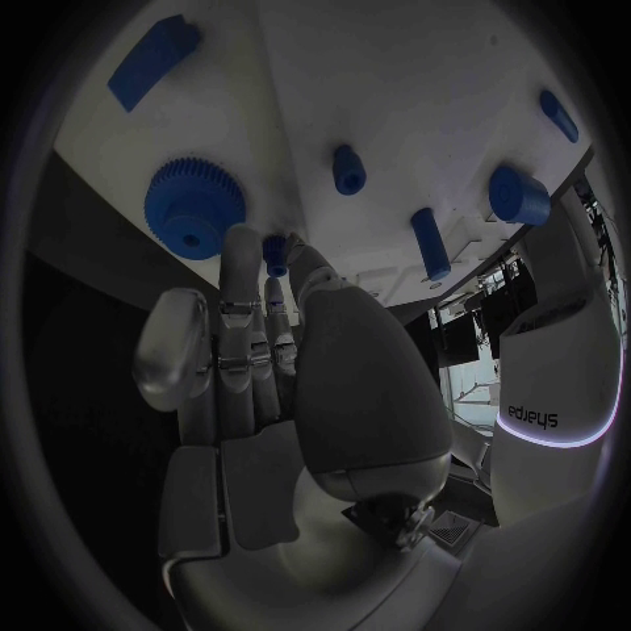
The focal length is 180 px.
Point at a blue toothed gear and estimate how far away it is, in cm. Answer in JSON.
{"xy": [191, 204], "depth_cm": 7.0}
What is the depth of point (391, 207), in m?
0.097
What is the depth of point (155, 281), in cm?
14.9
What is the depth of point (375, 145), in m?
0.063
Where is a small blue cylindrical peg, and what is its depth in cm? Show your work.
Position in the image: (427, 235)
Endpoints: (419, 211), (442, 278)
Size in the image = √((442 − 419)² + (278 − 211)²) = 71 px
Real size ≈ 4.0 cm
Depth = focal length × real size ÷ size in the image = 180 × 4.0 ÷ 71 = 10.1 cm
